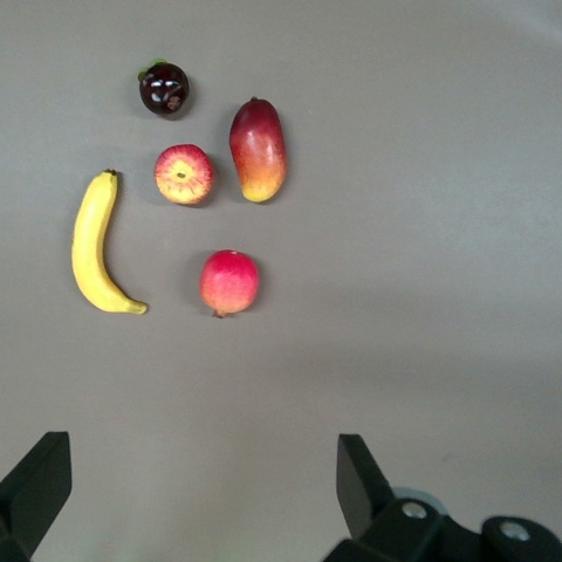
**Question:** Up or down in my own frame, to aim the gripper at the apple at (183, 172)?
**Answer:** up

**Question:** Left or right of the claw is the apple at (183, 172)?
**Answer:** left

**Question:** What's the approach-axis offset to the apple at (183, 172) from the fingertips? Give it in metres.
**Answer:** 0.39 m

